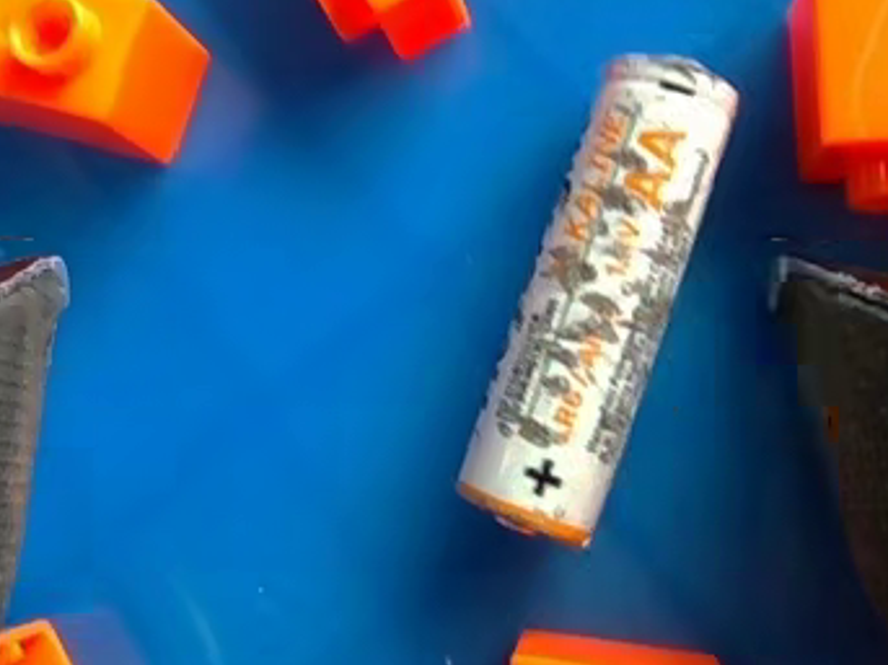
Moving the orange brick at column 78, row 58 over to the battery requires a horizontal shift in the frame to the right.
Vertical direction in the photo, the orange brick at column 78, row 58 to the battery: down.
